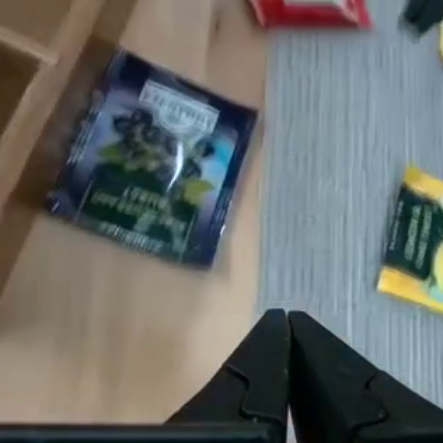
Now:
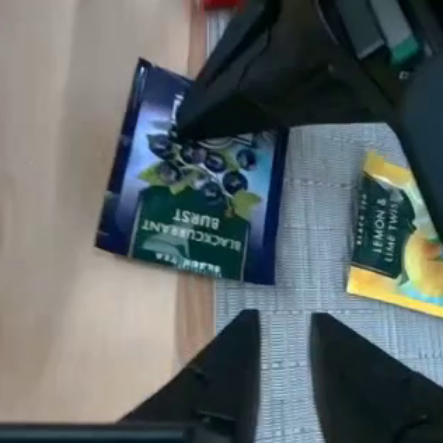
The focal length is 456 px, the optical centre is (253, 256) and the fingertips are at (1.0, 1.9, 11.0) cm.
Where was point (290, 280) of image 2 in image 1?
[327, 278]
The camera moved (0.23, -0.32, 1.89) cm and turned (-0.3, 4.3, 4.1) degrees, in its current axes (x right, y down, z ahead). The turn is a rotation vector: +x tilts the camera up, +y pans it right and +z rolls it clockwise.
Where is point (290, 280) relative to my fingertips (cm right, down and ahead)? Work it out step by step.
Match in image 1: (327, 278)
Lens distortion: small, but the parallax is too slight for a reliable depth
Depth by eye ≈ 17.8 cm
Right of the camera = (x − centre x) × depth ÷ focal length = (290 − 253) × 17.8 ÷ 456 = 1.4 cm
Down from the camera = (y − centre y) × depth ÷ focal length = (280 − 256) × 17.8 ÷ 456 = 0.9 cm
Offset = (right, down, depth) − fingertips = (1.4, 0.9, 17.8) − (1.0, 1.9, 11.0) = (0.4, -1.0, 6.8) cm
Between the fingers? no
